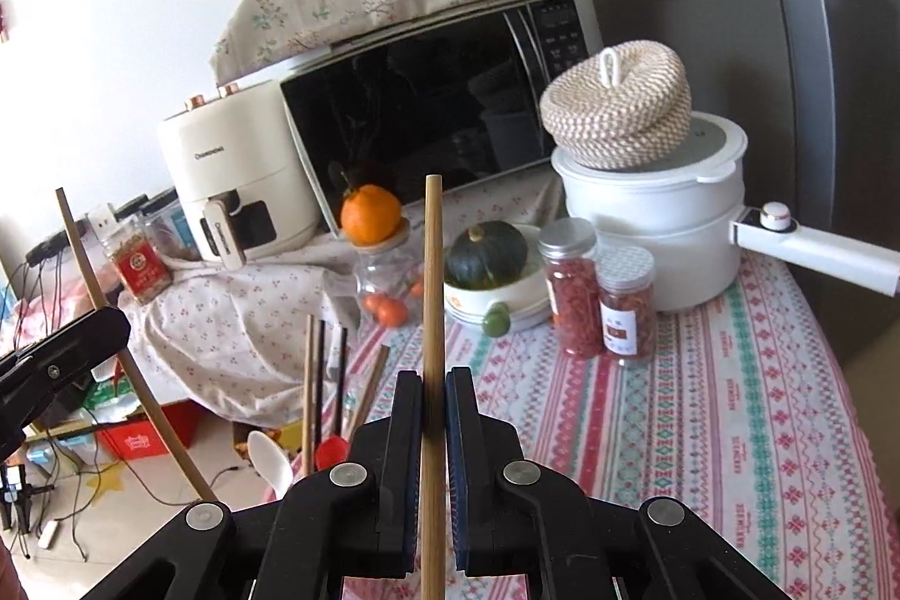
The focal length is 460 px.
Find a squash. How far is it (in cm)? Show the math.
Pixel: (487, 256)
Edges: (486, 221), (486, 289)
Size in the image = 289 - 221 = 68 px
Actual size: about 8.8 cm
Depth = focal length * actual size / size in the image = 460 * 8.8 / 68 = 59.5 cm
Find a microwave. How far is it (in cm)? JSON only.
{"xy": [442, 92], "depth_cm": 62.8}
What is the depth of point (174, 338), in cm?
72.3
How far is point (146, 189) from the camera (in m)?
0.945
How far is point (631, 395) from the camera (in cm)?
41.3
